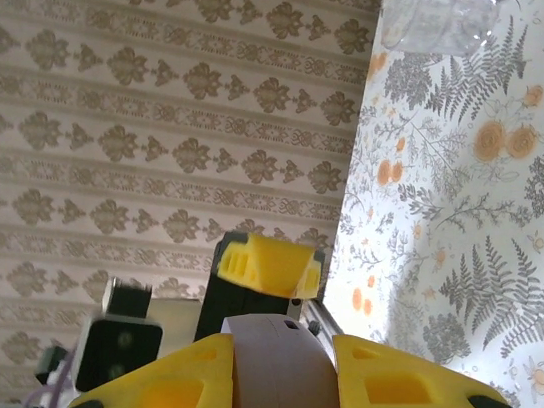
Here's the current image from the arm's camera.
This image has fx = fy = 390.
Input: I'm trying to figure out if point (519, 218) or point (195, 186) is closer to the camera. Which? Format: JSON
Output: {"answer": "point (519, 218)"}
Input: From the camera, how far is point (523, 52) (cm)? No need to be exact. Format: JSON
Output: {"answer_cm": 34}
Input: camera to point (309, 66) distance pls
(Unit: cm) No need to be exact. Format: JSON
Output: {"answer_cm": 77}
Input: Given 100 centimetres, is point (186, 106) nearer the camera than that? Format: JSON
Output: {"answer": true}
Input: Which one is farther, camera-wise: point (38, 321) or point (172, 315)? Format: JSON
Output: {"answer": "point (38, 321)"}
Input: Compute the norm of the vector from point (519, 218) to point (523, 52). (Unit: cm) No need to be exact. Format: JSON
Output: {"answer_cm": 15}
